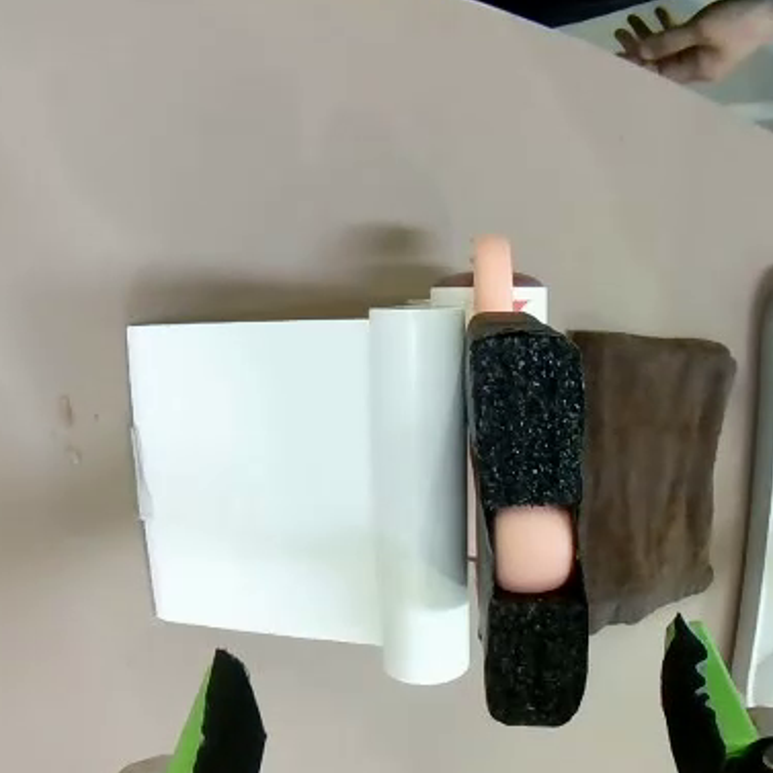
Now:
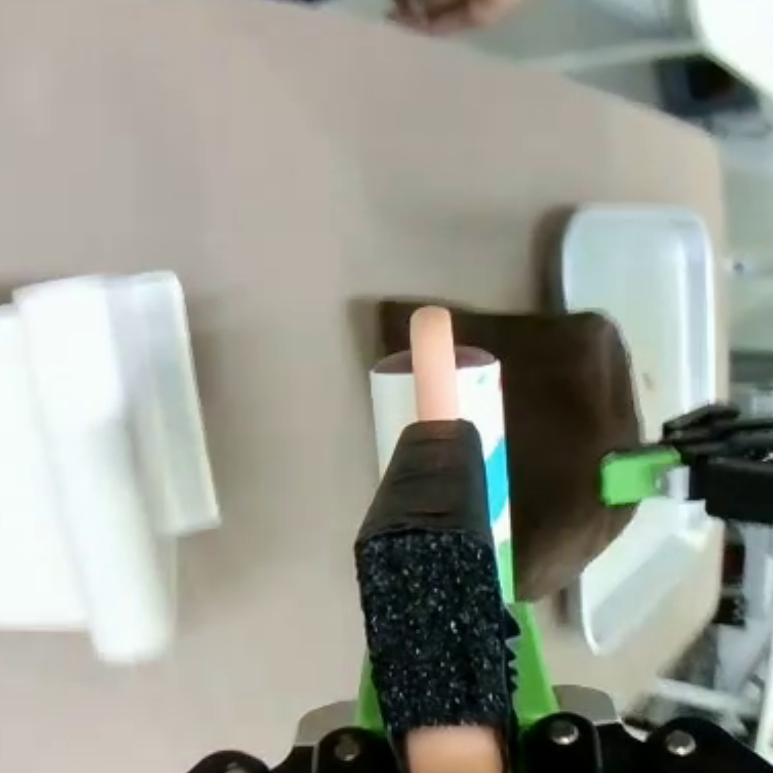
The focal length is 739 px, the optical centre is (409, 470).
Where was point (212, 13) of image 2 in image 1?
[502, 42]
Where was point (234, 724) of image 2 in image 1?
[436, 744]
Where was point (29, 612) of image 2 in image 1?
[310, 622]
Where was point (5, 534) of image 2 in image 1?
[301, 542]
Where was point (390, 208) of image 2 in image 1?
[641, 256]
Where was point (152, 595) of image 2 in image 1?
[461, 622]
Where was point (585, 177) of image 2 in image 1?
out of view
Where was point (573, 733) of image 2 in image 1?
on the gripper
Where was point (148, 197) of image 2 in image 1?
[438, 219]
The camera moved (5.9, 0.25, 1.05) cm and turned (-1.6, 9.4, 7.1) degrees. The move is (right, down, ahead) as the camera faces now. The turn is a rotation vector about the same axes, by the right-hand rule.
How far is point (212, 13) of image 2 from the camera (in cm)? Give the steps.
Same point in image 1: (502, 42)
Lens distortion: too large to triangulate
Depth by eye ≈ 28.7 cm
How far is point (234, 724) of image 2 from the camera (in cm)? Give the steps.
Same point in image 1: (436, 744)
Lens distortion: too large to triangulate
Depth by eye ≈ 35.0 cm
